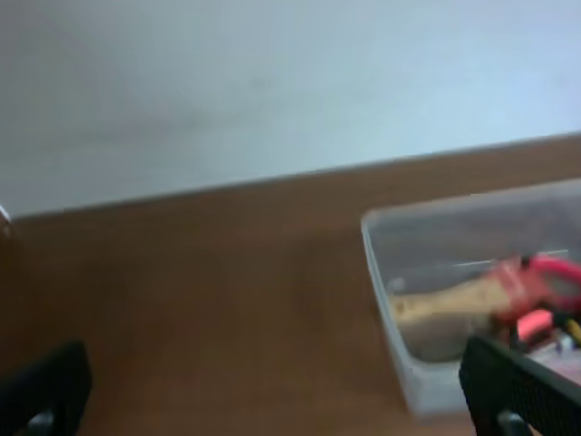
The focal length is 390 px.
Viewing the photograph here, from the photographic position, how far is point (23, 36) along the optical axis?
532mm

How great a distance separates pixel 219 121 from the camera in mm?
625

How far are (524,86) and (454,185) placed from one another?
0.191m

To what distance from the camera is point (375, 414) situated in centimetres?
35.5

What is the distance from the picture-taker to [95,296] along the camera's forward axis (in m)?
0.521

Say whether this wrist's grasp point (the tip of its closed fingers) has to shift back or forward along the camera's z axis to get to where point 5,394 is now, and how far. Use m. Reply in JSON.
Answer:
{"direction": "back", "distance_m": 0.029}

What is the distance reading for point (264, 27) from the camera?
0.539m

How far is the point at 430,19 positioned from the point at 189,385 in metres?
0.552

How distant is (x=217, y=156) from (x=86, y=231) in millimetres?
249

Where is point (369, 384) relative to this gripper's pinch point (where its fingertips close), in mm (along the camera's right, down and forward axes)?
(79, 125, 282)

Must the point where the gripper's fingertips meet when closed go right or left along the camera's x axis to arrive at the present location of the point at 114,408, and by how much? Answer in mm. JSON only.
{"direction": "left", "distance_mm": 177}

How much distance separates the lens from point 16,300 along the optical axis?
21.11 inches

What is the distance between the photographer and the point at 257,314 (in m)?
0.460

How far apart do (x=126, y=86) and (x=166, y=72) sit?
0.067 meters

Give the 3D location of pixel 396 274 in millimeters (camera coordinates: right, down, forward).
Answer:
(126, 67, 473)

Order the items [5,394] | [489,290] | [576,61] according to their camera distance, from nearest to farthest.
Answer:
[5,394]
[489,290]
[576,61]

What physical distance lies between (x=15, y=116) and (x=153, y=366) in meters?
0.468

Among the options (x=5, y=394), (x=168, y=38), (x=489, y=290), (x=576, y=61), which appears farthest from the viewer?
(x=576, y=61)

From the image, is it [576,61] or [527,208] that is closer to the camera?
[527,208]

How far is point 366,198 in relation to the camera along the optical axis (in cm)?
59.3

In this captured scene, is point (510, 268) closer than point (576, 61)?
Yes

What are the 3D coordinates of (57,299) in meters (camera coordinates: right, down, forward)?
(-0.320, 0.112, 0.526)

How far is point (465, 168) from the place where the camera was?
611 millimetres

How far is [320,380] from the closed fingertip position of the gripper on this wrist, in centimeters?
32.0

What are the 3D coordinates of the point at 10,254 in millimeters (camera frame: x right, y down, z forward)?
(-457, 60, 622)

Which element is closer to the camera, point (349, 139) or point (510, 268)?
point (510, 268)

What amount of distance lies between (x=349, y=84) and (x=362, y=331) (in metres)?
0.365
